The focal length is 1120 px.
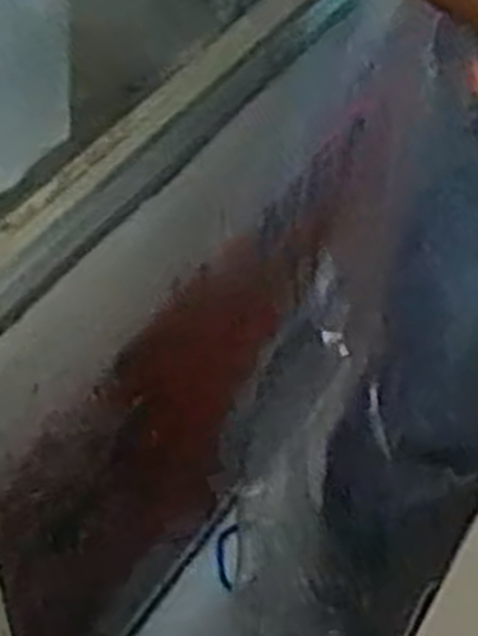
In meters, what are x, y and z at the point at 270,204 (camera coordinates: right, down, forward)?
(0.034, -0.124, 1.222)

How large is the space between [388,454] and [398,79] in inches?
18.67

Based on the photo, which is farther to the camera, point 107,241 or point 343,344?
point 343,344

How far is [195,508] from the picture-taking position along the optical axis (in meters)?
1.583

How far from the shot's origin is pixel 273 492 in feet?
5.052

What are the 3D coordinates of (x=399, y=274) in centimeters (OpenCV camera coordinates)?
(16.7, -4.6, 117.1)

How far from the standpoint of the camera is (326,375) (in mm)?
1402

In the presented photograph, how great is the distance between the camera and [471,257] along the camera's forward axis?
1.061 metres

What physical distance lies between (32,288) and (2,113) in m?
0.138

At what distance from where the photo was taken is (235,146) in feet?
3.975

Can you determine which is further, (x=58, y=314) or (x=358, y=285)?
(x=358, y=285)

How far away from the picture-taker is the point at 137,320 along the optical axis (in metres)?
1.078

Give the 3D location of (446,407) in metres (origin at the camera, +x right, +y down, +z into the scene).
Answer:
(0.227, 0.097, 1.235)

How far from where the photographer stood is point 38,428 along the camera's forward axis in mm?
1003

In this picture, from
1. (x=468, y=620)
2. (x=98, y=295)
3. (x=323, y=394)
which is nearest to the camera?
(x=468, y=620)

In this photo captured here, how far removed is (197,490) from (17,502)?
55.6cm

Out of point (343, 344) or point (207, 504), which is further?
point (207, 504)

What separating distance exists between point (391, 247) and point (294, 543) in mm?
550

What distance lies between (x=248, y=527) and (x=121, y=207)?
0.760m

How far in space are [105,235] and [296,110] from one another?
0.348m

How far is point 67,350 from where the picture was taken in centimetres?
97.9

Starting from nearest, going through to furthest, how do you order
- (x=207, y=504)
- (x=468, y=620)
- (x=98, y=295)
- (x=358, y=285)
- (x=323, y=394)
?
(x=468, y=620) < (x=98, y=295) < (x=358, y=285) < (x=323, y=394) < (x=207, y=504)

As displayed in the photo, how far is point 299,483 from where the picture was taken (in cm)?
151.5
